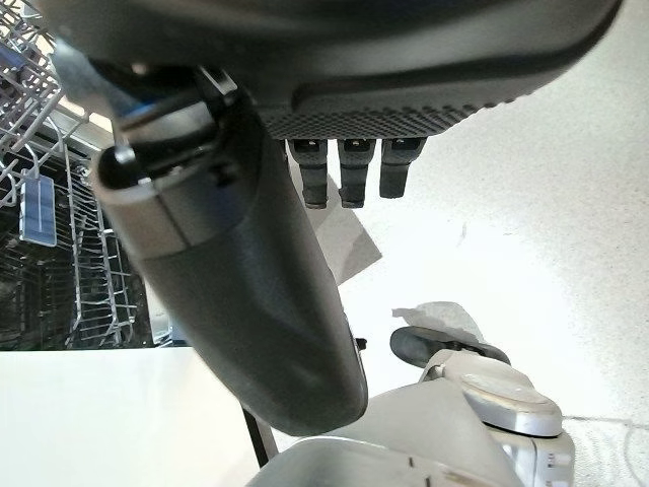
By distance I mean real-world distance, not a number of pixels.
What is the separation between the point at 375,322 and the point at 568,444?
1.408 feet

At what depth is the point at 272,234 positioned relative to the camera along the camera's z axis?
6.0 centimetres

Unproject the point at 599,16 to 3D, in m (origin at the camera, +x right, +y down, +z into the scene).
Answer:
(0.041, -0.036, 0.045)

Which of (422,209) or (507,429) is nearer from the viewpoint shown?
(507,429)

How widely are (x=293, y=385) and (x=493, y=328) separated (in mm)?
611

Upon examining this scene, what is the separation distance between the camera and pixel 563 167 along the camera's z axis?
1.927ft

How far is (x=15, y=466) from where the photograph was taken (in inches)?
13.25

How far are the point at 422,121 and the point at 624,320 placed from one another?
686 millimetres

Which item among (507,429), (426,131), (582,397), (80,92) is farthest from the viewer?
(582,397)

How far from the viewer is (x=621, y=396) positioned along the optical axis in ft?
1.680

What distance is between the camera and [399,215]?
0.695 meters

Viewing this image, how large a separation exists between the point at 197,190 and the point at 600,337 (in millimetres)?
713

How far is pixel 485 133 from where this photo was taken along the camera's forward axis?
0.659 metres

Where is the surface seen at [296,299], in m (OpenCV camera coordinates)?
(-0.006, 0.010, 0.069)

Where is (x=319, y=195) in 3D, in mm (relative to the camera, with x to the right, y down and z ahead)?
(-2, -33, 168)

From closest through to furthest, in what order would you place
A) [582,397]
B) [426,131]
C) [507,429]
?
1. [426,131]
2. [507,429]
3. [582,397]

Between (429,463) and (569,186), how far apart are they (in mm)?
648

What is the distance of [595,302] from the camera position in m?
0.541

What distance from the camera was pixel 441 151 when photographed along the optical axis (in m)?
0.687

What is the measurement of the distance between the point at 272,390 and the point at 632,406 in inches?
28.19

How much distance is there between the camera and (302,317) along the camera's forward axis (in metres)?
0.072

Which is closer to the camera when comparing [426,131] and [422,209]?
[426,131]
